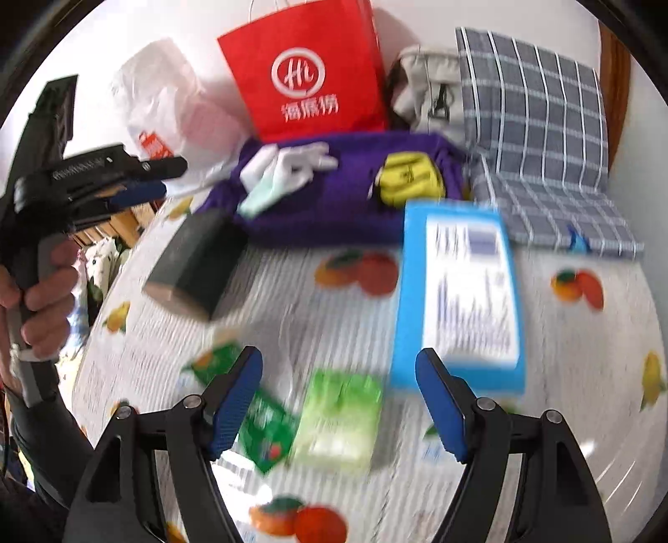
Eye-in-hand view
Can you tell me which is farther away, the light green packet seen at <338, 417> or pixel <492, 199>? Pixel <492, 199>.
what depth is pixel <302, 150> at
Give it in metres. 0.324 m.
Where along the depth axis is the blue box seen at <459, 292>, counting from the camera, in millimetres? 158 mm.
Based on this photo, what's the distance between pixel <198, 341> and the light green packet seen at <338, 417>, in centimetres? 18.5 cm.
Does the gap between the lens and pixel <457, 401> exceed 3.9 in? Nope.
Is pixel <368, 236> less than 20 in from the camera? Yep.
